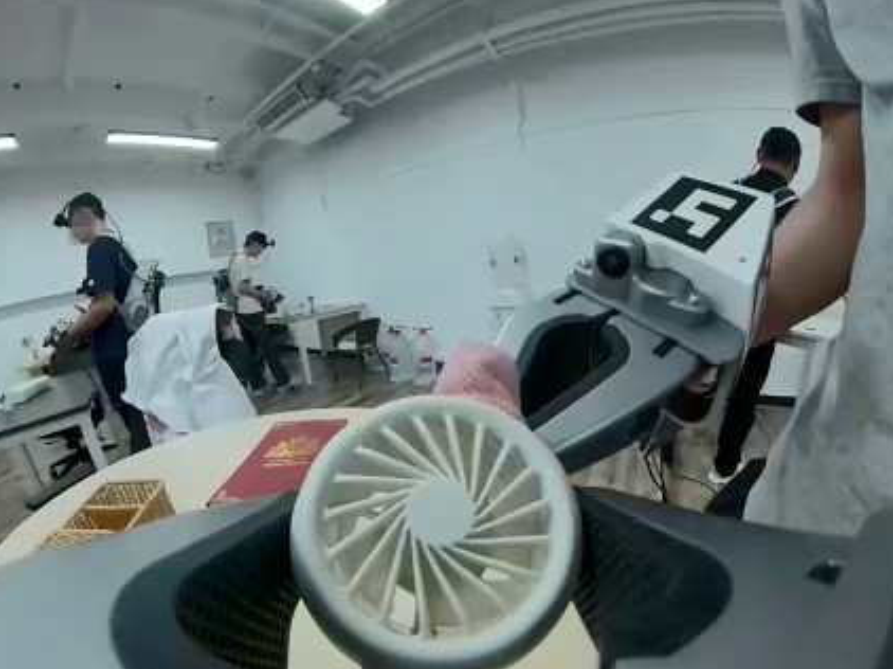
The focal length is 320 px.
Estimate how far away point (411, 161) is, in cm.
306.2
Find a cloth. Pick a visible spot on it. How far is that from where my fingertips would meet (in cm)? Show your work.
Where the fingertips would meet: pixel (449, 485), depth ≈ 11.0 cm
Cloth: pixel (475, 377), depth ≈ 11.3 cm
Ahead = object depth - fingertip depth = 11.3 - 11.0 = 0.3 cm
Right of the fingertips ≈ 0.9 cm
Down from the fingertips ≈ -3.9 cm
Straight-line distance = sqrt(ahead^2 + right^2 + down^2) = sqrt(0.3^2 + 0.9^2 + (-3.9)^2) = 4.0 cm
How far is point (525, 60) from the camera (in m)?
2.208
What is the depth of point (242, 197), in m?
4.424
